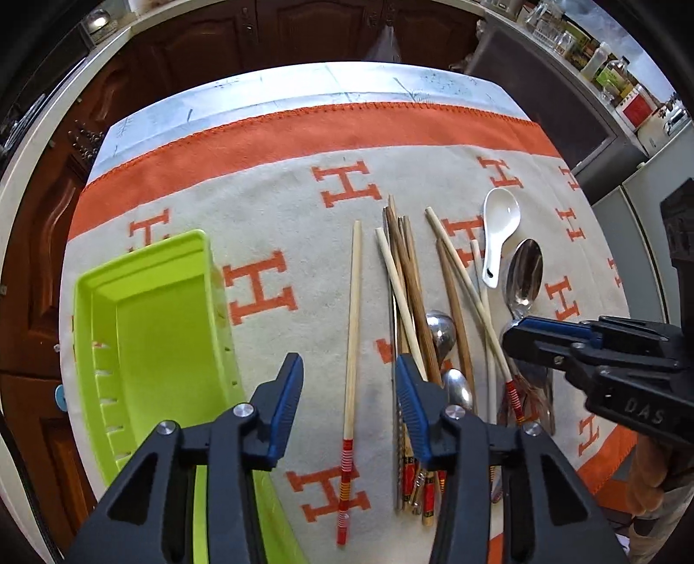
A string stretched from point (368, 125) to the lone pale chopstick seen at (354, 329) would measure 202 mm.
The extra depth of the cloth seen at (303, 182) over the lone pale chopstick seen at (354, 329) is 27 mm.
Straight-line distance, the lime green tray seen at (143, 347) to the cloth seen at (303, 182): 181 mm.
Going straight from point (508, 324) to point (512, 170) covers 186 mm.
